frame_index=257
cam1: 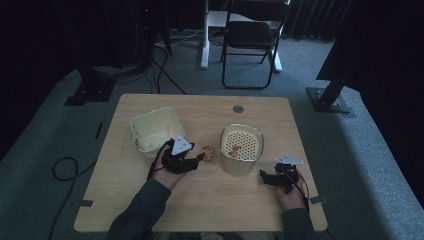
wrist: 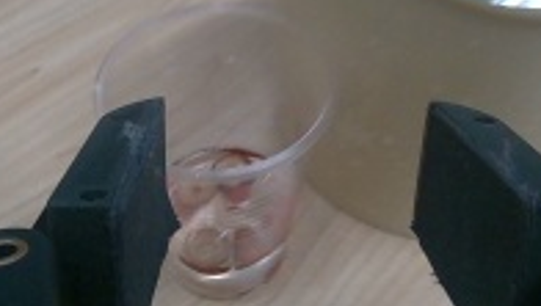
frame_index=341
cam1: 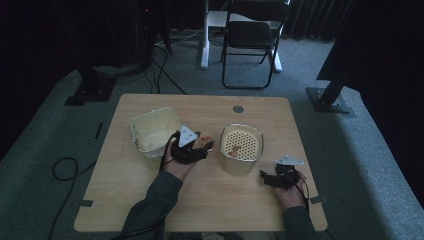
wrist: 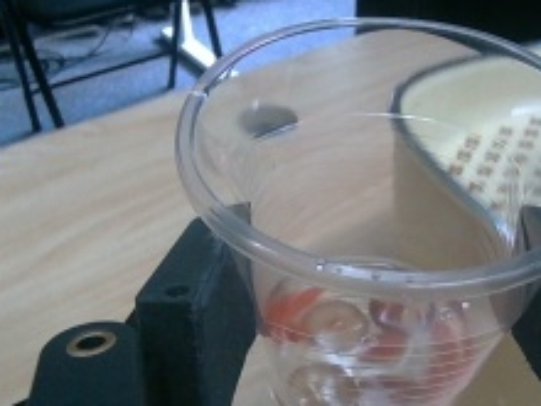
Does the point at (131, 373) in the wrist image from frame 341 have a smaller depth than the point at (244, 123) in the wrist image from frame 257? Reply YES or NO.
YES.
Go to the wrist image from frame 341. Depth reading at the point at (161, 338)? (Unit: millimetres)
Around 76 mm.
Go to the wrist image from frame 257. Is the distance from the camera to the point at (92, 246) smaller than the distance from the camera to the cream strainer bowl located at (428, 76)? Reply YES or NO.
YES.
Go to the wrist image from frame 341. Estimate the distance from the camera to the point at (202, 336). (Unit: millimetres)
Around 75 mm.
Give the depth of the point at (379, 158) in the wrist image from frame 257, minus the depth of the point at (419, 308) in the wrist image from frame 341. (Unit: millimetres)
146 mm.
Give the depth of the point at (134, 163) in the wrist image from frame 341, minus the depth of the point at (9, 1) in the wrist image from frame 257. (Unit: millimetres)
55 mm.
